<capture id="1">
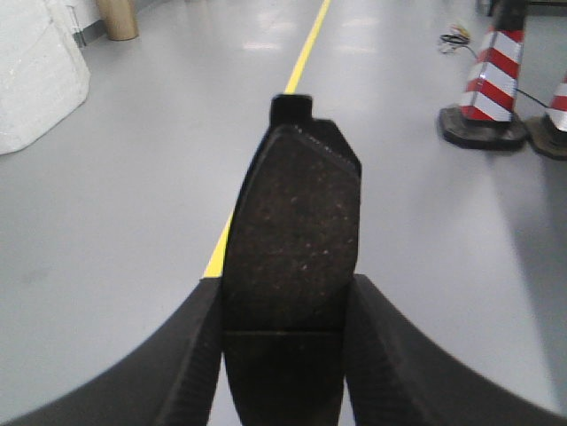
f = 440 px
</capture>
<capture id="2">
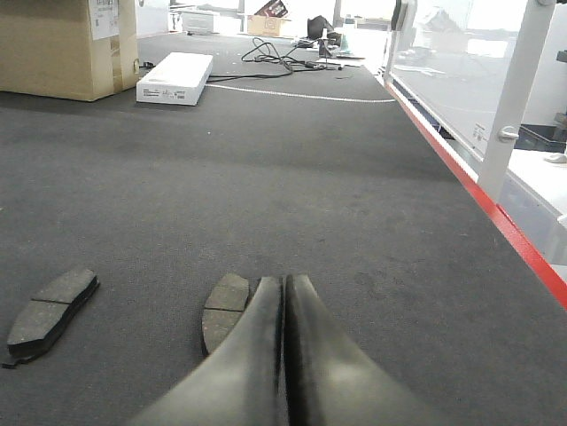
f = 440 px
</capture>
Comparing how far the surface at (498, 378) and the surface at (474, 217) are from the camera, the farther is the surface at (474, 217).
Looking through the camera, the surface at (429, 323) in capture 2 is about 0.39 m away.
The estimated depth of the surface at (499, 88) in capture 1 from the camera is 1.98 m.
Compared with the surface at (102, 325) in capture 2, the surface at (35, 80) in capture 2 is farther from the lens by 0.65 m.
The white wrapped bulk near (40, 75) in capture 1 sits 2.25 m from the camera.
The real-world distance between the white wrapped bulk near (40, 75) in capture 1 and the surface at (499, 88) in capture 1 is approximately 2.22 m.
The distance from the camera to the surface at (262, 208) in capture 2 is 0.58 m.
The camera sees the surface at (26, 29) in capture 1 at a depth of 2.12 m.
